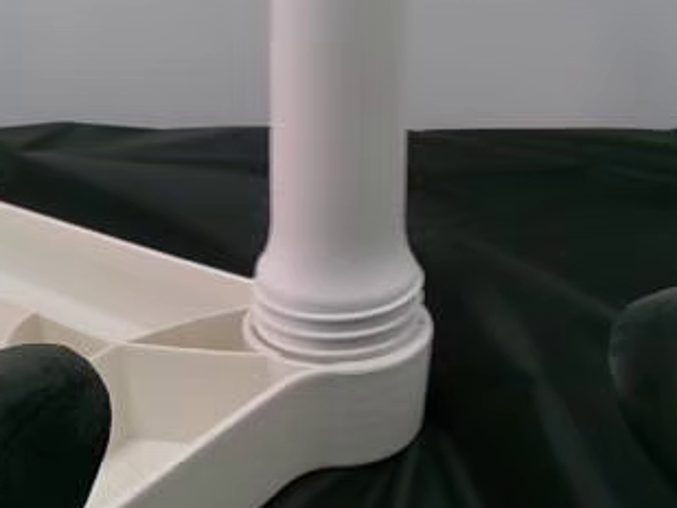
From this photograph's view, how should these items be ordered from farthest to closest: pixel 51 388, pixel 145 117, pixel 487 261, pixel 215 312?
pixel 145 117 → pixel 487 261 → pixel 215 312 → pixel 51 388

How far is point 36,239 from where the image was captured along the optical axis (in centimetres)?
36.3

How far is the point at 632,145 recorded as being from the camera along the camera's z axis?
0.536m

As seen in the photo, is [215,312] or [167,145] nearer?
[215,312]

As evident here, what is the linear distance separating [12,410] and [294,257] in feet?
0.655

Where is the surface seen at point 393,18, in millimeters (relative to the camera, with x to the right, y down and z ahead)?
(15, -67, 258)

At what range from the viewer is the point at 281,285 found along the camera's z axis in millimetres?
275

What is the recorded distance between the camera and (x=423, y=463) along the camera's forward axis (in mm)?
282

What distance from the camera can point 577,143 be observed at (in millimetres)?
537

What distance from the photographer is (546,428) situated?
0.964ft

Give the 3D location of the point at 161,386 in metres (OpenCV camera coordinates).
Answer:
(-0.056, 0.042, 0.277)

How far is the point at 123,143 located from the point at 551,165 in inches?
10.23

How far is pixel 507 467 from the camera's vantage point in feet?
0.910

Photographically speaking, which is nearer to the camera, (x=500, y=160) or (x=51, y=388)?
(x=51, y=388)

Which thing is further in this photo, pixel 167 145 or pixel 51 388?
pixel 167 145

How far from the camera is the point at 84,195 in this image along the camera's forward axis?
18.77 inches

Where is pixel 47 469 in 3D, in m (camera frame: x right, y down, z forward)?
(-0.027, 0.020, 0.081)

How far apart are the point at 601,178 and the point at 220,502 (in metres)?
0.360

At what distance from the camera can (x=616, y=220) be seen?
46.8 centimetres

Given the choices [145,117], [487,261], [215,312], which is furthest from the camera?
[145,117]

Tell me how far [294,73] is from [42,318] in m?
0.125

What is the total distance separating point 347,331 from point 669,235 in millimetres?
244

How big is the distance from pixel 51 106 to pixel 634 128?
0.364 meters
